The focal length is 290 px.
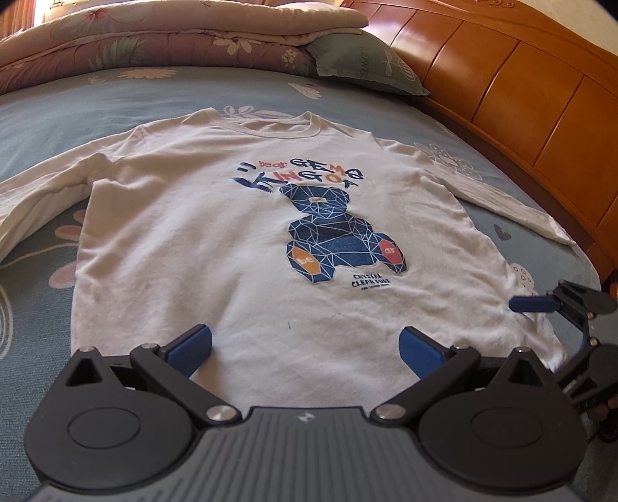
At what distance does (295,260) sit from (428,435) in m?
0.157

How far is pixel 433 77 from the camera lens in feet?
2.698

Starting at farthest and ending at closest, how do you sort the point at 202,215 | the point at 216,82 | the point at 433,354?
the point at 216,82 → the point at 202,215 → the point at 433,354

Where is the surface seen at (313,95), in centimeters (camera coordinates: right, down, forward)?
(1.7, -38.0, 58.4)

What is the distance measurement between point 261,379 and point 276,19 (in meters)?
0.964

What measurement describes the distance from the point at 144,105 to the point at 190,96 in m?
0.093

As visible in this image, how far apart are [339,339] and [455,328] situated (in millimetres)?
98

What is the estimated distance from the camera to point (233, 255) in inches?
7.41

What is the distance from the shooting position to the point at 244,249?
0.639 feet

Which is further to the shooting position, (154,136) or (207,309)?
(154,136)

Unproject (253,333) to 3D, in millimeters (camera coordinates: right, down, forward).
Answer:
(-28, 39, 151)

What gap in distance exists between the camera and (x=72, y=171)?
0.163 metres

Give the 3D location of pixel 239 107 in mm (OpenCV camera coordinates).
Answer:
(-108, -250, 413)

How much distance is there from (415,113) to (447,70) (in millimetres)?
244

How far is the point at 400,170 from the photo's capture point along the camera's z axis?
36.0 cm

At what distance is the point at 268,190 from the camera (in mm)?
253

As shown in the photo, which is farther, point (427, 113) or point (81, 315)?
point (427, 113)

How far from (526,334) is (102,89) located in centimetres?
76.0

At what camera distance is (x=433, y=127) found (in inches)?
29.17

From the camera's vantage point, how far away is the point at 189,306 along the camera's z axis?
0.497 feet

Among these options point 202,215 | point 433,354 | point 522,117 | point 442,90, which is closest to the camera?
point 433,354

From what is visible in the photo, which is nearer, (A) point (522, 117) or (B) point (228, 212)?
(B) point (228, 212)

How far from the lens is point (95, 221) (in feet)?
0.524
